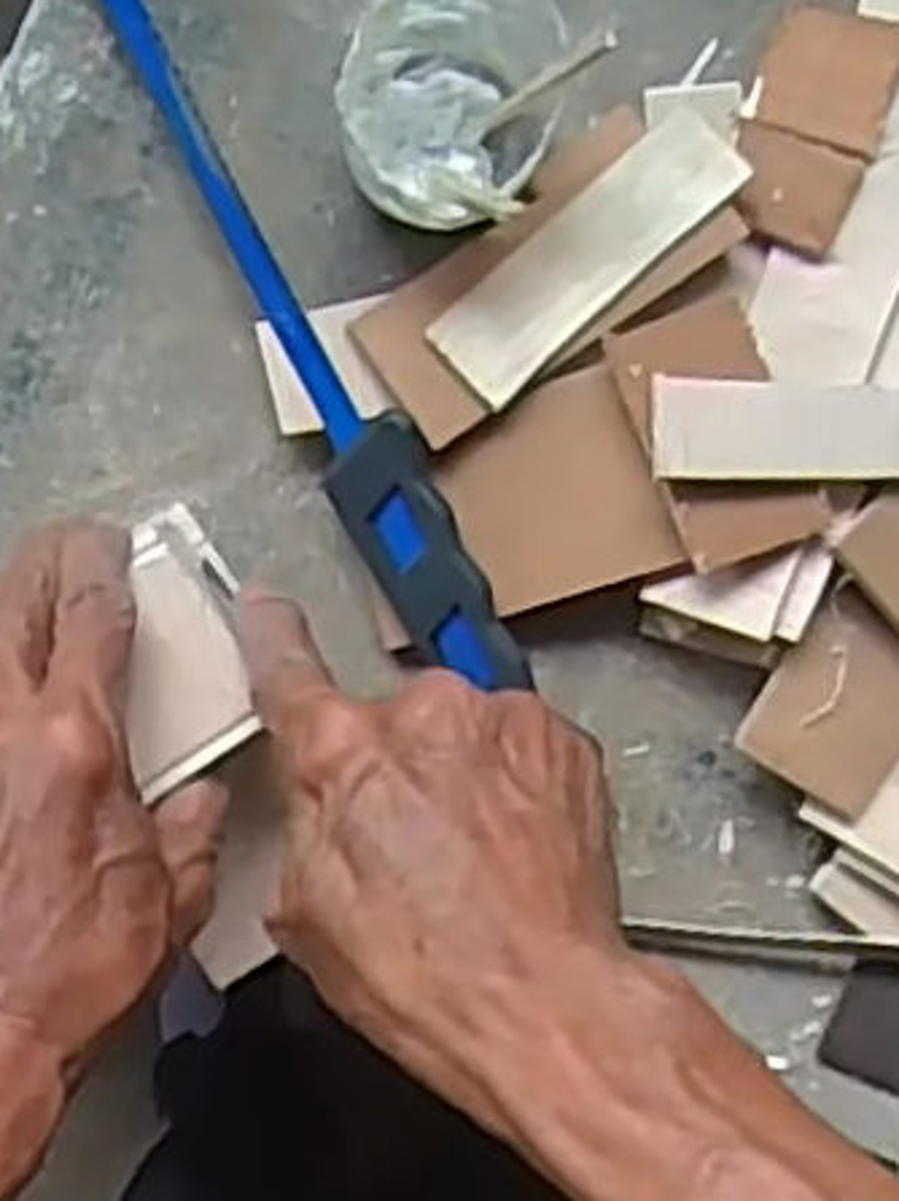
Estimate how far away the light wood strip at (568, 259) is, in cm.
48.3
